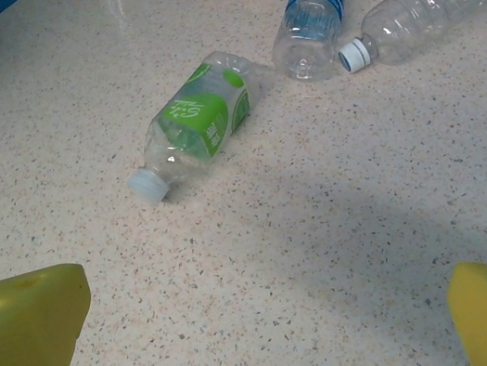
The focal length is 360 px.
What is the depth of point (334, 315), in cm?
26.3
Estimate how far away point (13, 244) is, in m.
0.34
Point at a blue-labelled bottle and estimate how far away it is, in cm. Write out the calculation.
Position in the image: (311, 13)
Endpoints: (282, 20), (341, 27)
Apparent size = √((341 − 282)² + (27 − 20)²) = 59 px
True size ≈ 6.5 cm
Depth = focal length × true size ÷ apparent size = 360 × 6.5 ÷ 59 = 39.7 cm
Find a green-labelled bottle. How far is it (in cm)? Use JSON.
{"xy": [199, 119], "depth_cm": 31.6}
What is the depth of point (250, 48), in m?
0.45
